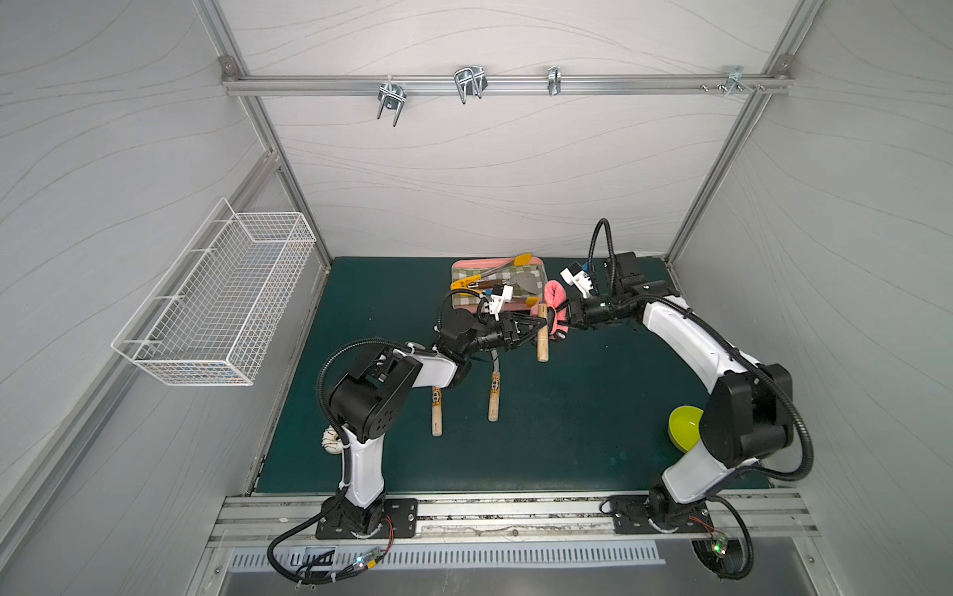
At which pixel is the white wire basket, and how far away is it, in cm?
(213, 311), 69.9 cm
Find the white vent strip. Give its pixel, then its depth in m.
(652, 553), 0.717 m
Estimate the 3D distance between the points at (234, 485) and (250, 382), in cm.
38.2
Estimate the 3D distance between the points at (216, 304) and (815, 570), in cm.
127.3
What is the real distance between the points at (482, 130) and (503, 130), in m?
0.054
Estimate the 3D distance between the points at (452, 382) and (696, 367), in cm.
42.9
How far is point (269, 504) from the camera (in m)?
0.774
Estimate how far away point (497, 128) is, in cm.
93.2
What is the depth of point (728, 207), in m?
0.997
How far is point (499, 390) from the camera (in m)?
0.921
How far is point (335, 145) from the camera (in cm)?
94.8
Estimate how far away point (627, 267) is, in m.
0.710
